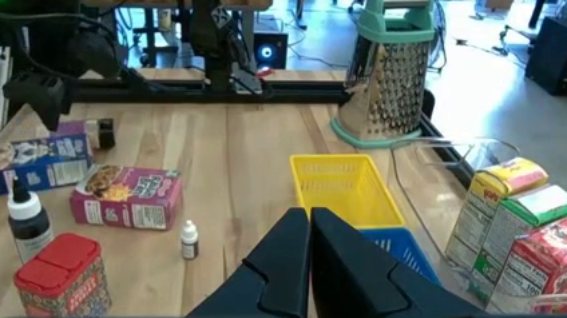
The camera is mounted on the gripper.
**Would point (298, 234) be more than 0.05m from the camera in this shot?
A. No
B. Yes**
B

